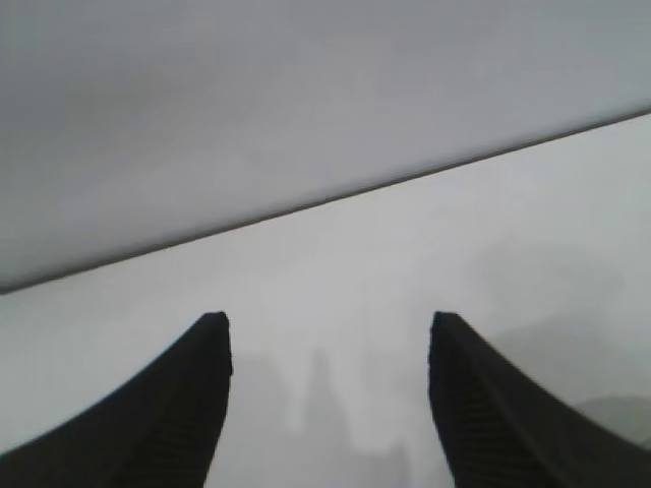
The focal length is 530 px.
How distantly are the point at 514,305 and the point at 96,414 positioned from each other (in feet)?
0.982

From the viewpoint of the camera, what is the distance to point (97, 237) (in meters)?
0.313

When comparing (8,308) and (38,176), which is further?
(8,308)

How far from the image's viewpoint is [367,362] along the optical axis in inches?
12.44

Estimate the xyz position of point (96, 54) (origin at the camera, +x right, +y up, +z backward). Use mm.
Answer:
(-84, 63, -188)

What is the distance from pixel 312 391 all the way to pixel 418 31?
20.3 cm

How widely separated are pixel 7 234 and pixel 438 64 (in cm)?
24.1

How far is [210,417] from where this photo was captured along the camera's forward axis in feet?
0.342

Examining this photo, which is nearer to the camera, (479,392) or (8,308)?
(479,392)

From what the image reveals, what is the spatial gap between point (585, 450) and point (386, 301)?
26.1cm

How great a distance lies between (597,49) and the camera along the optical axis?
300mm

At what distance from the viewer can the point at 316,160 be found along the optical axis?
31.5 cm

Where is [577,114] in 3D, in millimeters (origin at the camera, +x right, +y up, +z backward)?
(174, 82, -374)

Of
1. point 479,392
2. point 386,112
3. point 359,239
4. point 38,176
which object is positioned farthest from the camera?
point 359,239

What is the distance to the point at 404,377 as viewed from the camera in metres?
0.315

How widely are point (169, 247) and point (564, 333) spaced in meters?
0.259

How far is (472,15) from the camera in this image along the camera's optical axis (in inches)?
9.24

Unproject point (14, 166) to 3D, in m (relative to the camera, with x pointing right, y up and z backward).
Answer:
(-0.138, 0.028, -0.231)

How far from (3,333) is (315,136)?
8.35 inches

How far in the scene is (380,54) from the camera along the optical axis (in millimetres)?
242

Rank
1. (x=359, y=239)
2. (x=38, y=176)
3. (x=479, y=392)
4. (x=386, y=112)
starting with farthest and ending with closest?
(x=359, y=239) > (x=386, y=112) > (x=38, y=176) > (x=479, y=392)

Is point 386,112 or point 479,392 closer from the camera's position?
point 479,392

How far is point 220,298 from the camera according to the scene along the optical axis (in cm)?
32.2
